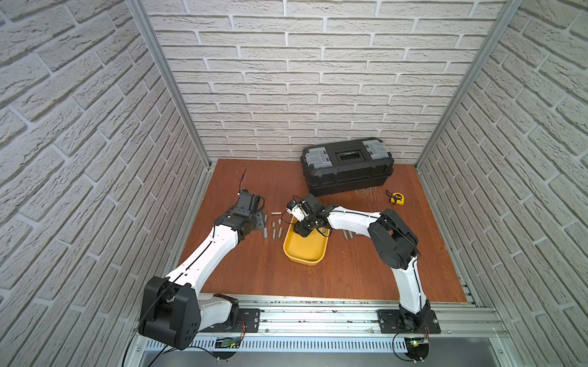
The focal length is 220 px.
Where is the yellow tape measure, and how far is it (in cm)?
(397, 198), 106.1 cm
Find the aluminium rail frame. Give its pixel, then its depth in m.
(314, 331), 0.746 m
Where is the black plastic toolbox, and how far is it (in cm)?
(339, 167), 98.5 cm
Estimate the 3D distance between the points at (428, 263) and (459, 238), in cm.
19.9
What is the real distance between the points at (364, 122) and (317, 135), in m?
0.238
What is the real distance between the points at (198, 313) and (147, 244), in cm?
49.8
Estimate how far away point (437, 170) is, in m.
1.114
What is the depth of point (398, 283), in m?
0.624
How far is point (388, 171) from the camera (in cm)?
104.8
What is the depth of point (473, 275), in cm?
87.6
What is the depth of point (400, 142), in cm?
116.4
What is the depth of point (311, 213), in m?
0.779
